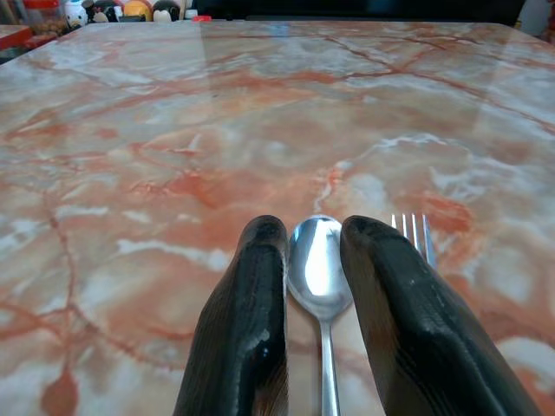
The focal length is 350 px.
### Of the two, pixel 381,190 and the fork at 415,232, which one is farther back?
pixel 381,190

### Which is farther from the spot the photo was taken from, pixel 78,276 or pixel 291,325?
pixel 78,276

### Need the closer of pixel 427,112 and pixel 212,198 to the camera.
pixel 212,198

